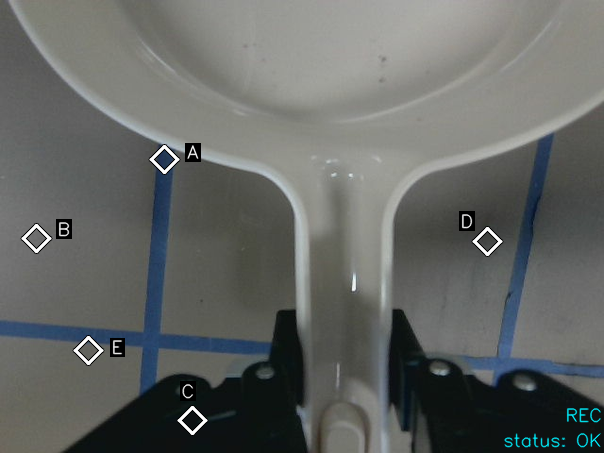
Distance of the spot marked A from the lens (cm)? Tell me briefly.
26.4 centimetres from the camera.
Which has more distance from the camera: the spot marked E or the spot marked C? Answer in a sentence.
My answer is the spot marked E.
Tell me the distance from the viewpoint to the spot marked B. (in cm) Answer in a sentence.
It's roughly 26.2 centimetres from the lens.
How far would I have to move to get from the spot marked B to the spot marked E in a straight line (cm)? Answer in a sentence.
My estimate is 7.6 centimetres.
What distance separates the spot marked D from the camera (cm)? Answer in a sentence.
That's 29.3 centimetres.
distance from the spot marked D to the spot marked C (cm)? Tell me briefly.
Around 24.4 centimetres, point to point.
